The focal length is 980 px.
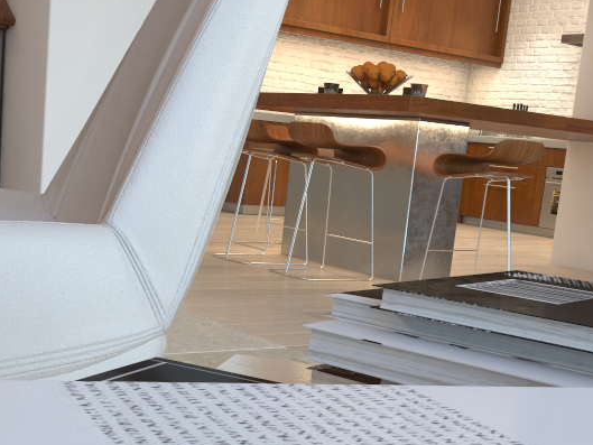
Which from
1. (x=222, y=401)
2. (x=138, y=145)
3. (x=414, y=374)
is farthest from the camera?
(x=138, y=145)

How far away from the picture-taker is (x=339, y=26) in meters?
9.51

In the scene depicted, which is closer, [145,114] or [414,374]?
[414,374]

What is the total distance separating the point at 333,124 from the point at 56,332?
14.4 feet

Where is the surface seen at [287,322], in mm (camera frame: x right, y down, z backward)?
(-34, 374, -3643)

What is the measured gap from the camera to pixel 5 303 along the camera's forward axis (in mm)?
1216

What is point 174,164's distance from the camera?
1.41 metres

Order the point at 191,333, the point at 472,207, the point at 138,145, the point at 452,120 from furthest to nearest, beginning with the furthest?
1. the point at 472,207
2. the point at 452,120
3. the point at 191,333
4. the point at 138,145

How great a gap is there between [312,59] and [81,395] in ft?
31.9

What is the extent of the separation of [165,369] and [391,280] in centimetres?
482

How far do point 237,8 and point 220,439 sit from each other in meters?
1.29

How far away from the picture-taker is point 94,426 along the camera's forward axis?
0.80ft

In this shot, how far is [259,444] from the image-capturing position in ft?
0.80

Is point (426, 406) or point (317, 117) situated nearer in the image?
point (426, 406)

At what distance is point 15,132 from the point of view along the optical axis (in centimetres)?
386

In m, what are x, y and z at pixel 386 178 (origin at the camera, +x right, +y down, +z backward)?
(0.47, -0.22, -5.23)

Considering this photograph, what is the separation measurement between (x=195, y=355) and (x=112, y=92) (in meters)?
1.27

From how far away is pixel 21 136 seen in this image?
12.5 ft

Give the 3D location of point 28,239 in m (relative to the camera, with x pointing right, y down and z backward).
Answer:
(-0.35, 0.02, -1.25)

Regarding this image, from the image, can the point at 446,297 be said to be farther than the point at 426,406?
Yes

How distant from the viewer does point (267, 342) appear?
3.22 m

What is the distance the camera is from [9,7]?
391cm

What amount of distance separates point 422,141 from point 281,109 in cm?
96
